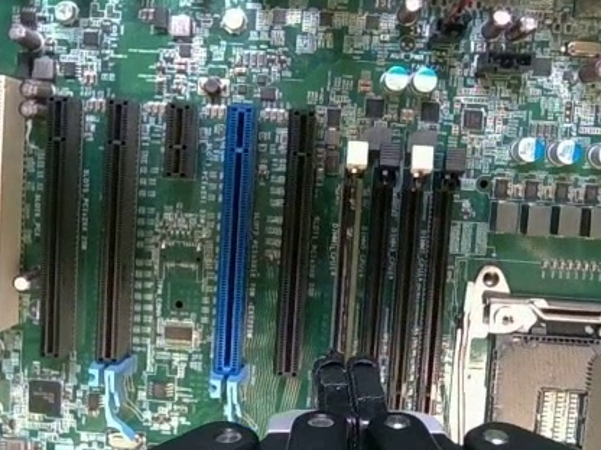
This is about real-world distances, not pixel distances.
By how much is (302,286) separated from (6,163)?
10.6 cm

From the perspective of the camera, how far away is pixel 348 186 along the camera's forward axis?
19.1 centimetres

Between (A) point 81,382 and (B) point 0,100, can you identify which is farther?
(A) point 81,382

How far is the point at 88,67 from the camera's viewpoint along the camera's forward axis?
19.5 cm

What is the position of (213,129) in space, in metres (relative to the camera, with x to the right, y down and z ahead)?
(-0.030, -0.033, 0.196)

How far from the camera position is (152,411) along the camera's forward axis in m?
0.205

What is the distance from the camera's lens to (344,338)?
198 millimetres

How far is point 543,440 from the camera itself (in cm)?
10.3

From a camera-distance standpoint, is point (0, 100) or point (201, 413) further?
point (201, 413)

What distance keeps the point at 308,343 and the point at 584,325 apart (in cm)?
9.5

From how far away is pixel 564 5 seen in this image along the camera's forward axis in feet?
0.619

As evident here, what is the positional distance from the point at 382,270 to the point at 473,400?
0.056 metres

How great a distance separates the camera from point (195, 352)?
0.664 feet

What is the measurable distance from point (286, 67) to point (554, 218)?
10.4cm

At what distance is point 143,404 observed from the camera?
0.204 meters

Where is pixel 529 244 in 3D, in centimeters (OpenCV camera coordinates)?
(7.9, 0.7, 19.5)
